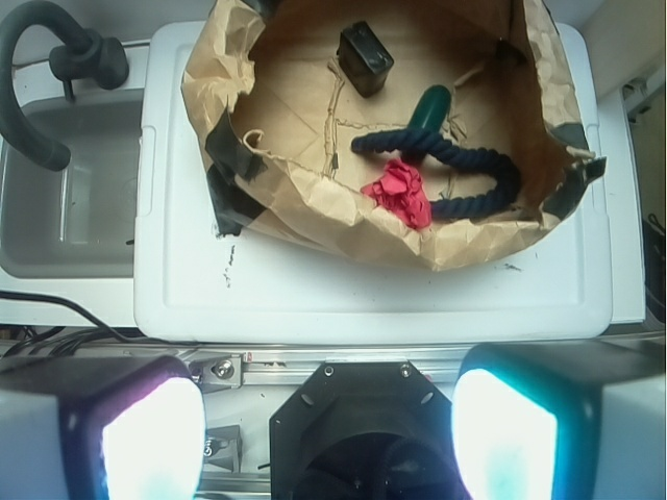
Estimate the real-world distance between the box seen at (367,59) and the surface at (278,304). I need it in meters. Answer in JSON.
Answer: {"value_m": 0.216}
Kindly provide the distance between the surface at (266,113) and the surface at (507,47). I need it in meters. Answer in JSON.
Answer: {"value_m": 0.218}
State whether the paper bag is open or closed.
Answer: Open at the top.
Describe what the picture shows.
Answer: A brown paper bag holding a dark rope, a crumpled red item, a green object and a small black block rests on a white plastic surface beside a grey sink, with gripper parts in the foreground.
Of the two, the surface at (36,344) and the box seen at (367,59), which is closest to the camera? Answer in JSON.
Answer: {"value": "box seen at (367,59)"}
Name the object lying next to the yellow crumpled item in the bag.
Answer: The crumpled item is red, not yellow; a dark rope lies next to it.
